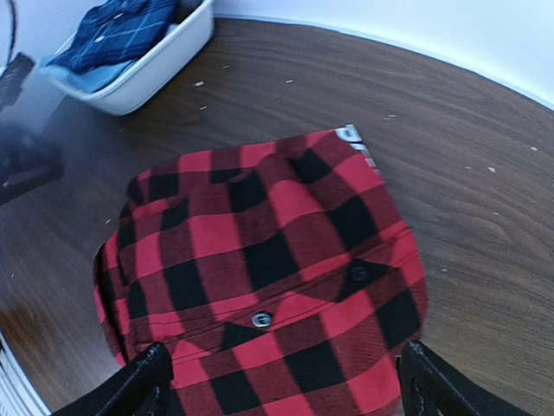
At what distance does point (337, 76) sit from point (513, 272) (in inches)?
12.55

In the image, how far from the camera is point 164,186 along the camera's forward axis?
0.319m

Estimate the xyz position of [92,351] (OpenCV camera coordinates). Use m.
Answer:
(-0.229, 0.175, 0.274)

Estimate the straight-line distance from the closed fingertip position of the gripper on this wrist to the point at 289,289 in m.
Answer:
0.126

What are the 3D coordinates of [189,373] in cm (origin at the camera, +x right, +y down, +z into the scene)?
(-8.3, 15.2, 22.7)

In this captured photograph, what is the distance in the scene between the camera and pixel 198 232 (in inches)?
9.86

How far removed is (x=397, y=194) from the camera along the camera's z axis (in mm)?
285

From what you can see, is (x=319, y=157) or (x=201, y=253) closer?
(x=201, y=253)

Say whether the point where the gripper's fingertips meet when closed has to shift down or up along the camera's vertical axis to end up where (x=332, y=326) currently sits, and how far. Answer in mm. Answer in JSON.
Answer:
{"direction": "down", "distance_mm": 36}

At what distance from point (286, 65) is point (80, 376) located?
1.639 ft

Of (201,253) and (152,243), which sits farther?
(152,243)

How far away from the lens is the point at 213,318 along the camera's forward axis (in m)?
0.228

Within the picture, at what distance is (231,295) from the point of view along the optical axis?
0.226 meters

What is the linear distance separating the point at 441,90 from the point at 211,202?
12.56 inches

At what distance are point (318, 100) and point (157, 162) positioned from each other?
0.222 metres

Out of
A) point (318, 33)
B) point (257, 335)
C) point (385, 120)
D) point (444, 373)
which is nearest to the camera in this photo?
point (444, 373)

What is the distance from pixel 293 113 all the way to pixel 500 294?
310 millimetres

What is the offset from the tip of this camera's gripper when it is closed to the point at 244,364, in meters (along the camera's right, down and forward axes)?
(-0.032, 0.076, 0.125)

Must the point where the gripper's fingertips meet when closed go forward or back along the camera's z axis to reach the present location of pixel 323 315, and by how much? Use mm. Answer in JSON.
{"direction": "forward", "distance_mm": 117}

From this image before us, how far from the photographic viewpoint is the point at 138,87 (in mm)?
366

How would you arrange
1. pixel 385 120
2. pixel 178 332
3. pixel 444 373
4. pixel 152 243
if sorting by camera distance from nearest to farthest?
pixel 444 373, pixel 178 332, pixel 152 243, pixel 385 120

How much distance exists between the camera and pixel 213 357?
225 millimetres

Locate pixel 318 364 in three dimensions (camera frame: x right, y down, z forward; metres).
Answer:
(0.028, 0.121, 0.203)

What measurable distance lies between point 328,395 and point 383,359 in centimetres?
5.2

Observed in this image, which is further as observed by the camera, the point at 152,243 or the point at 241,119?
the point at 241,119

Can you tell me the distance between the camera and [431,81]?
334 millimetres

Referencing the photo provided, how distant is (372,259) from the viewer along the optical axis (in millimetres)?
226
